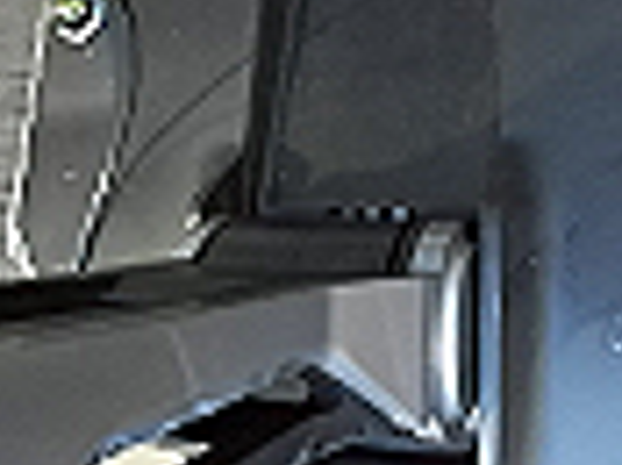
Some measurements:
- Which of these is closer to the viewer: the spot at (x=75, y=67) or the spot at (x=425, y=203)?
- the spot at (x=425, y=203)
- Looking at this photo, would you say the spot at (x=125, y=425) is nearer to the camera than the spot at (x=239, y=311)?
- yes
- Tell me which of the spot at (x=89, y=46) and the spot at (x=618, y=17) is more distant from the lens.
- the spot at (x=89, y=46)
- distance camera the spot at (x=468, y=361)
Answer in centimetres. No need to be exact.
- 34cm
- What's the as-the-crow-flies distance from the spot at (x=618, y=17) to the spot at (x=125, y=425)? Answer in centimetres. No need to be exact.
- 36cm
